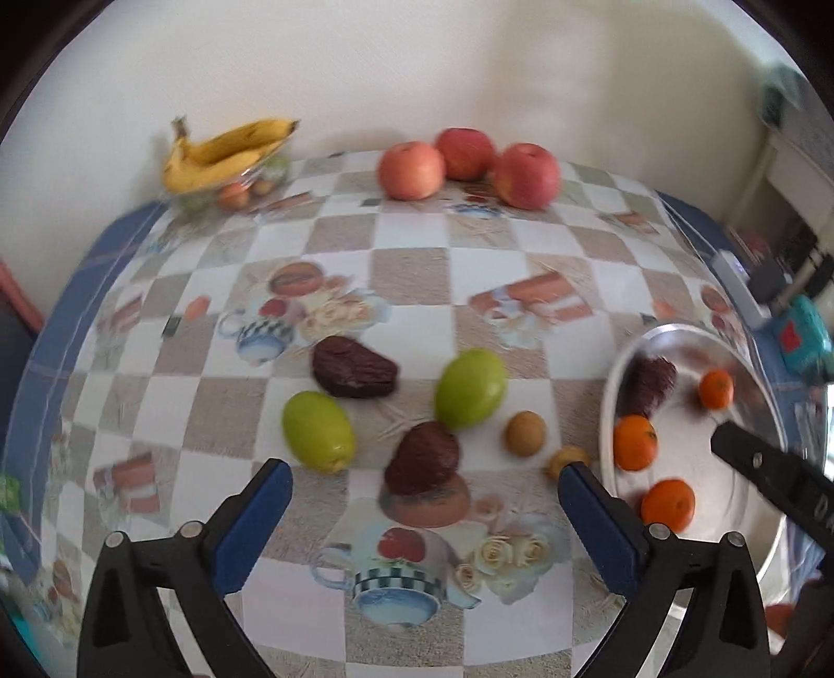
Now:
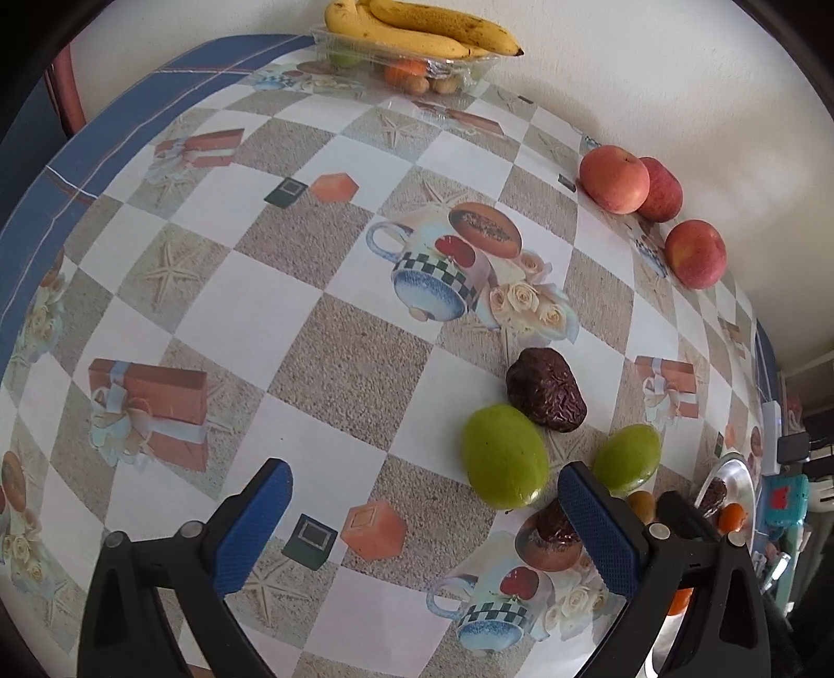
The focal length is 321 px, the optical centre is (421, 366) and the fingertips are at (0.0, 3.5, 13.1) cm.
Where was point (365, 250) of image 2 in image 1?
[219, 339]
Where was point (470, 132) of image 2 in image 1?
[282, 214]
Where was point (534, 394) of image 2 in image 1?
[322, 374]
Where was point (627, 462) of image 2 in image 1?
[458, 393]
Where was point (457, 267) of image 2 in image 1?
[276, 319]
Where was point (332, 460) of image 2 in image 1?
[221, 477]
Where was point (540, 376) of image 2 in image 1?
[322, 358]
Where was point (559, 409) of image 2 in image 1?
[353, 377]
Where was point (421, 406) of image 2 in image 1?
[268, 421]
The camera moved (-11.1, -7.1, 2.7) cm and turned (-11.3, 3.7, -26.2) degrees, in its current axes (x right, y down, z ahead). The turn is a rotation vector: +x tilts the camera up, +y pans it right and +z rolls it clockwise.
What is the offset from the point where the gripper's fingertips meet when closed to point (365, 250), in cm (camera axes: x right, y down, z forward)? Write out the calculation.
Match in image 1: (219, 339)
Lens distortion: too large to triangulate
Depth by eye ≈ 17.1 cm
Right of the camera ≈ -3.2 cm
Down from the camera ≈ -6.5 cm
Offset = (right, down, depth) − fingertips = (-3.2, -6.5, 17.1) − (0.0, 3.5, 13.1) = (-3.2, -10.0, 4.0) cm
Between the fingers? no
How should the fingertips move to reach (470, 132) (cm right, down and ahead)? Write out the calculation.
Match in image 1: (282, 214)
Lens distortion: too large to triangulate
Depth by eye ≈ 22.7 cm
Right of the camera ≈ 4.4 cm
Down from the camera ≈ -20.8 cm
Offset = (right, down, depth) − fingertips = (4.4, -20.8, 22.7) − (0.0, 3.5, 13.1) = (4.4, -24.3, 9.6) cm
Between the fingers? no
